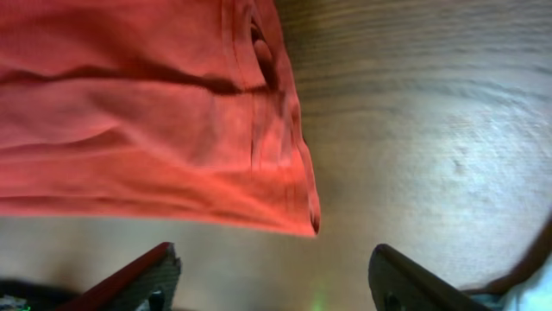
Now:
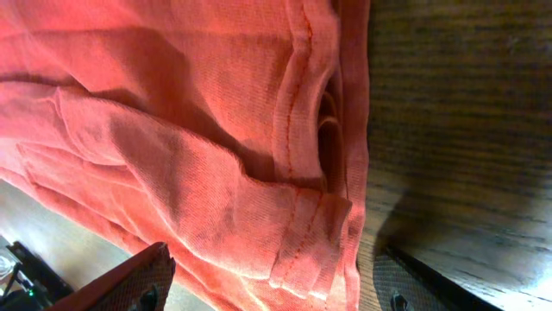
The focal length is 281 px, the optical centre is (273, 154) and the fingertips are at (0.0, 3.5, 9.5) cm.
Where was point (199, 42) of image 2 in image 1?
[143, 10]
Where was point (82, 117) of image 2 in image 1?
[49, 102]
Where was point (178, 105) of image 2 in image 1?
[143, 65]
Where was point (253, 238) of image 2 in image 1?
[233, 139]
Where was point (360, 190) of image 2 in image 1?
[291, 87]
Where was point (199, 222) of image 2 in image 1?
[190, 146]
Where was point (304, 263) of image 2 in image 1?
[270, 141]
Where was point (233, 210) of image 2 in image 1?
[213, 126]
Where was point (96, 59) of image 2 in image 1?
[46, 45]
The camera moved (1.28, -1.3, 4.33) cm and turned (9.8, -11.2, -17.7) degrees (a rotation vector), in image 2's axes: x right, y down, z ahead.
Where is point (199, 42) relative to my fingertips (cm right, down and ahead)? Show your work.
In image 1: (143, 10)
Lens distortion: small
With the camera's turn undone = (143, 10) rotated by (-9.8, 11.2, 17.7) degrees = (247, 51)
Parallax in x = 247 - 199 = 48 px
Pixels from centre = 247 - 273 = -26 px
Depth = (focal length * move right - pixels from centre * move ahead) / parallax = (281 * 1.28 - (-26) * 4.33) / 48 = (359.68 - (-112.58)) / 48 = 472.26 / 48 = 9.8 cm
Right of the camera = (x - centre x) * depth / focal length = (199 - 273) * 9.8 / 281 = -2.6 cm
Down from the camera = (y - centre y) * depth / focal length = (42 - 154) * 9.8 / 281 = -3.9 cm
Offset = (right, down, depth) - fingertips = (-2.6, -3.9, 9.8) - (0.0, 3.5, 9.5) = (-2.6, -7.4, 0.3) cm
Between the fingers? no
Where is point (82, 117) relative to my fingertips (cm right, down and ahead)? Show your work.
In image 1: (49, 102)
Lens distortion: small
With the camera's turn undone = (49, 102) rotated by (-9.8, 11.2, 17.7) degrees = (147, 105)
Parallax in x = 147 - 82 = 65 px
Pixels from centre = 147 - 273 = -126 px
Depth = (focal length * move right - pixels from centre * move ahead) / parallax = (281 * 1.28 - (-126) * 4.33) / 65 = (359.68 - (-545.58)) / 65 = 905.26 / 65 = 13.9 cm
Right of the camera ~ -9.6 cm
Down from the camera ~ -1.8 cm
Offset = (right, down, depth) - fingertips = (-9.6, -1.8, 13.9) - (0.0, 3.5, 9.5) = (-9.6, -5.3, 4.4) cm
Between the fingers? no
